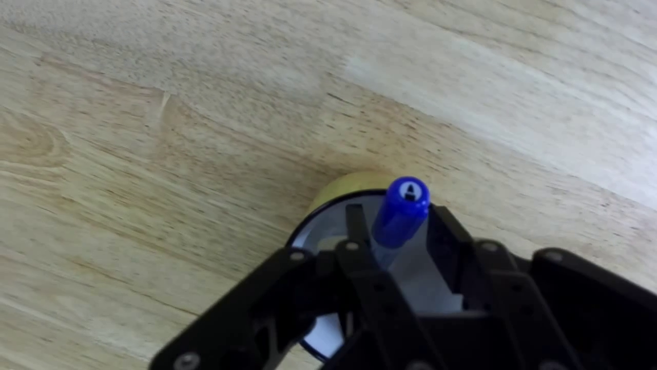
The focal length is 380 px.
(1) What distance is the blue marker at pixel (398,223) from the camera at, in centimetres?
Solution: ~15.5cm.
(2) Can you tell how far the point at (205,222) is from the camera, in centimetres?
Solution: ~26.7cm.
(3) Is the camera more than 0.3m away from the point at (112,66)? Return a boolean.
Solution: False
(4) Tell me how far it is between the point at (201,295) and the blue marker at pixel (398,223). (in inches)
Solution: ~7.4in.
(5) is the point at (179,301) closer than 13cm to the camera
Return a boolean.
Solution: False
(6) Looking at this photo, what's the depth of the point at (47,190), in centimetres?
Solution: ~26.6cm.
